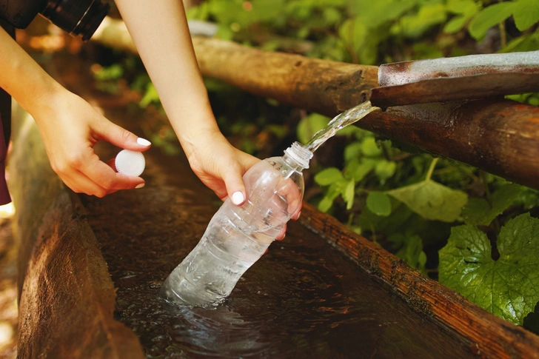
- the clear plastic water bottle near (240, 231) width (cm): 6
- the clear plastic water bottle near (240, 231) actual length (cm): 20
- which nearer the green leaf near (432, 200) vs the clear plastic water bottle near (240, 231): clear plastic water bottle
